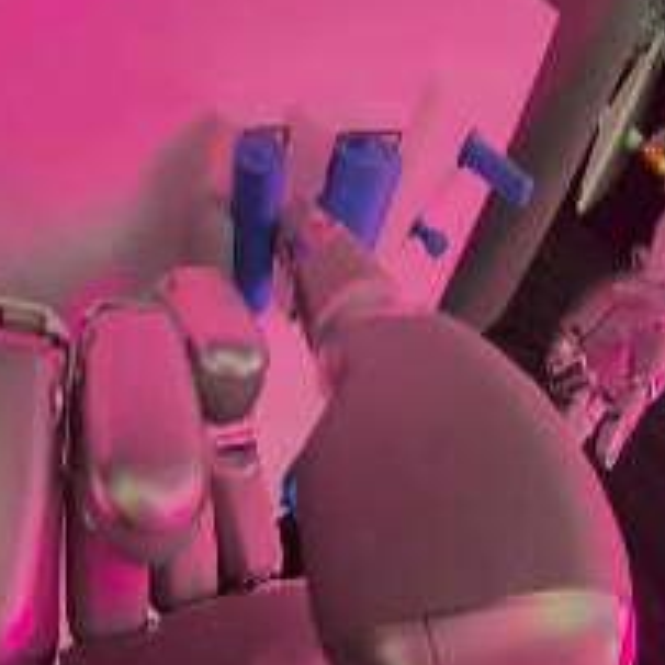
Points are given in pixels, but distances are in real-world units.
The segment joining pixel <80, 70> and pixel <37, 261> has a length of 0.04m.
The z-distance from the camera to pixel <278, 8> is 0.12m.
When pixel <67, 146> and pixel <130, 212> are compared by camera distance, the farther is pixel <130, 212>.
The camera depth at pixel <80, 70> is 0.08m.
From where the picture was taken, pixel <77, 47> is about 0.08m away.
